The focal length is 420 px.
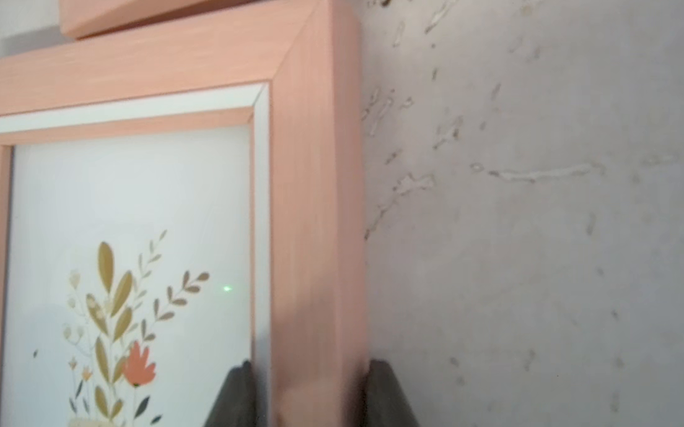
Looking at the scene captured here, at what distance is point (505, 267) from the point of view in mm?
94

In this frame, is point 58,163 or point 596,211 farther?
point 58,163

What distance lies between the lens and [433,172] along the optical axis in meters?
0.097

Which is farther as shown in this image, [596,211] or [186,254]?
[186,254]

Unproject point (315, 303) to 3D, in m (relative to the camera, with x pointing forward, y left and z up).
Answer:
(0.096, 0.006, -0.018)

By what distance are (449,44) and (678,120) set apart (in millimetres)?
45

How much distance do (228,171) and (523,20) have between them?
0.256 ft

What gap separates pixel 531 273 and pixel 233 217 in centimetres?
7.1

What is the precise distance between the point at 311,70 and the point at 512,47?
4.4 cm

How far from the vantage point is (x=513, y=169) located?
9.2cm

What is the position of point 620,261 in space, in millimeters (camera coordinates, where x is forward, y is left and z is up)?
(88, -53, -8)

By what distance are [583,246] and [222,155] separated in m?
0.086

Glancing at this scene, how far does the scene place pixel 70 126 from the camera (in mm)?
117

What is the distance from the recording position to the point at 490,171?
9.4 cm

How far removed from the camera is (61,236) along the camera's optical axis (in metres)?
0.130

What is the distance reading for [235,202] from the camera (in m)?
0.109

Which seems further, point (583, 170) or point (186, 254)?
point (186, 254)

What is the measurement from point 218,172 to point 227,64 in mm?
28

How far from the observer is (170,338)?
0.386ft

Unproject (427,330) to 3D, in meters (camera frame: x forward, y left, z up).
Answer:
(0.100, -0.019, -0.024)

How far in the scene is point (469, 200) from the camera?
95 mm
